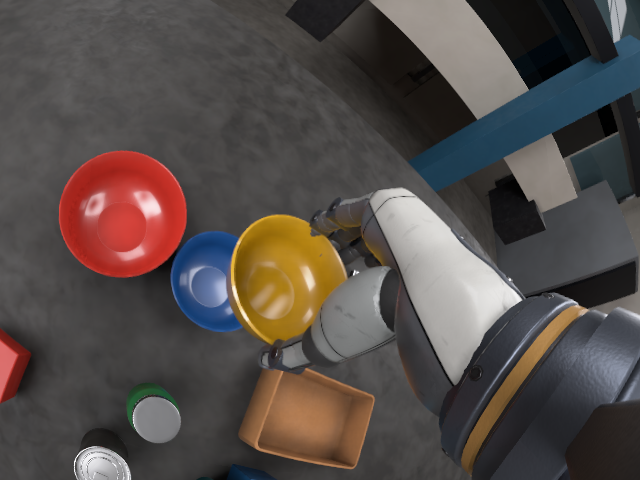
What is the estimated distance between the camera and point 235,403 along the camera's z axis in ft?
1.082

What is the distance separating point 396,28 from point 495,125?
5.719 feet

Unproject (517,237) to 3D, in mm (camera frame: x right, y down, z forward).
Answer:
(1627, -21, 2073)

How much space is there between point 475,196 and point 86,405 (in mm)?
4304

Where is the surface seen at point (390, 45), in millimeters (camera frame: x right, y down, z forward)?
(713, -1967, 2498)

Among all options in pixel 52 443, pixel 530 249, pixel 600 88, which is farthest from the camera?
pixel 530 249

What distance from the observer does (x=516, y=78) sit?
50.08 inches

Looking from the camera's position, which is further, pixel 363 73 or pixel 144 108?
pixel 363 73

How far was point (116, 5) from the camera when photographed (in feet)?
1.228

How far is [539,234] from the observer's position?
310.0 centimetres

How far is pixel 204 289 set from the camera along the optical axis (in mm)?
353

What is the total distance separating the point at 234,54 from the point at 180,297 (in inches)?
20.15

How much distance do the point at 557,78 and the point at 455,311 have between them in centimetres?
185.6

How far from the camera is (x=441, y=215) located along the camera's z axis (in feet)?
2.762

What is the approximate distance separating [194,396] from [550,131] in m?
1.870

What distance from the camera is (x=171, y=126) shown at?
0.397 m

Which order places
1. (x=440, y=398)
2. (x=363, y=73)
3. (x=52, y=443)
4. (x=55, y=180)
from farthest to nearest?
1. (x=363, y=73)
2. (x=55, y=180)
3. (x=52, y=443)
4. (x=440, y=398)

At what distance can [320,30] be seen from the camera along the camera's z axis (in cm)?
133.4

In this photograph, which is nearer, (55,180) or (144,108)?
(55,180)

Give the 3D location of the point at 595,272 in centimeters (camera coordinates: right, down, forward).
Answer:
(298.6, 35.2, 222.0)

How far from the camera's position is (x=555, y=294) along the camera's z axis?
0.209 ft

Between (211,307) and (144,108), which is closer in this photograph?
(211,307)

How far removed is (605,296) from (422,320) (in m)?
4.192
